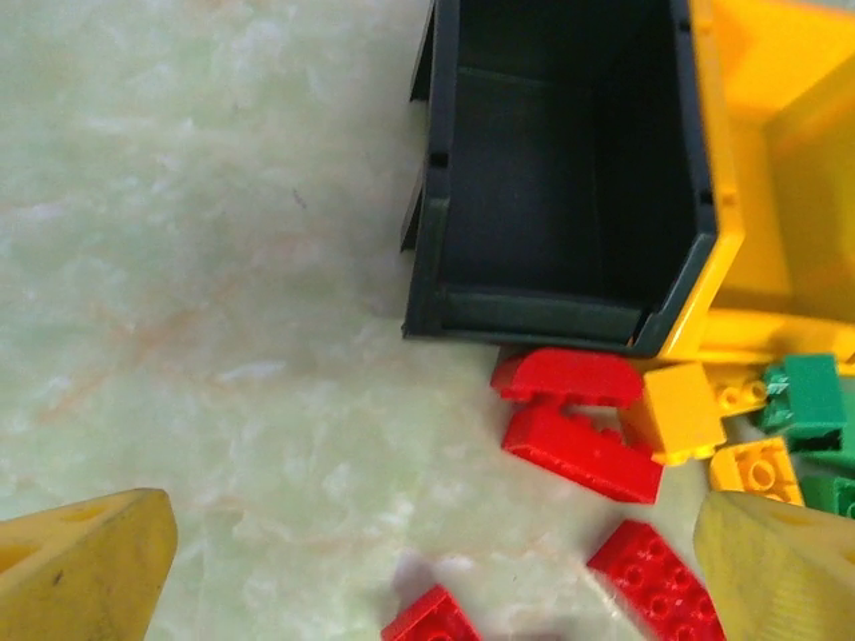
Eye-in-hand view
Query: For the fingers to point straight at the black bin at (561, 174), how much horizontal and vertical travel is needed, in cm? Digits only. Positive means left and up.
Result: (-7.0, 0.0)
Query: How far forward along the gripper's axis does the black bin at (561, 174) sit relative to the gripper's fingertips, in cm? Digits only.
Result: 23.2
